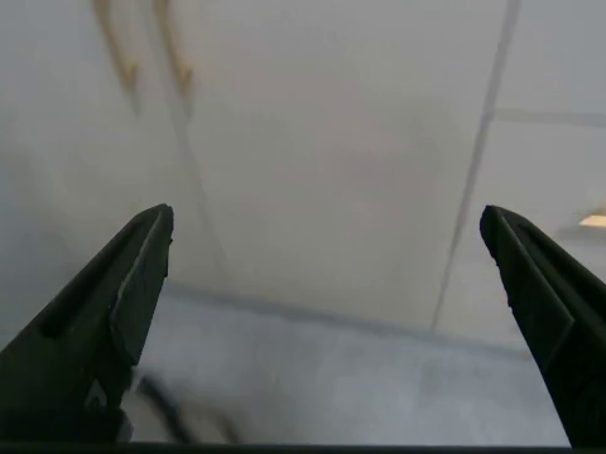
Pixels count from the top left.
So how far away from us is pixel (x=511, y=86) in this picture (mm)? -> 418 mm
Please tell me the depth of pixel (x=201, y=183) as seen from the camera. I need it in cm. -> 64.4 cm
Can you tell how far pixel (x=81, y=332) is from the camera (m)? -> 0.080 m
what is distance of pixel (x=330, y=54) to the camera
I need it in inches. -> 17.4 in
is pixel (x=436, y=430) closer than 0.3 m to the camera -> No
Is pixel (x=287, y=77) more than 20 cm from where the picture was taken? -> Yes
